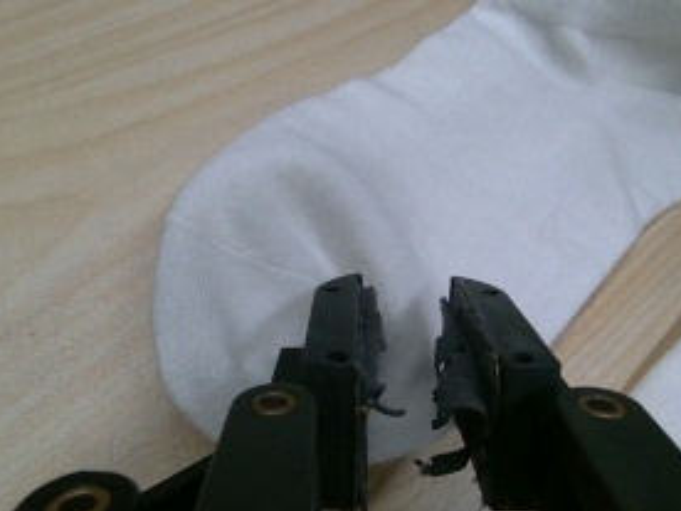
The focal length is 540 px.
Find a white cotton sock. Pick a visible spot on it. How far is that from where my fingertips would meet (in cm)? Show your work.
Where the fingertips would meet: pixel (406, 332), depth ≈ 11.4 cm
White cotton sock: pixel (489, 164), depth ≈ 14.5 cm
Ahead = object depth - fingertip depth = 14.5 - 11.4 = 3.1 cm
Right of the fingertips ≈ 2.5 cm
Down from the fingertips ≈ -4.3 cm
Total distance = sqrt(ahead^2 + right^2 + down^2) = sqrt(3.1^2 + 2.5^2 + (-4.3)^2) = 5.9 cm
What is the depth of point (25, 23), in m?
0.133
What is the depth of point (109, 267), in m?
0.112
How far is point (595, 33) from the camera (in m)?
0.168
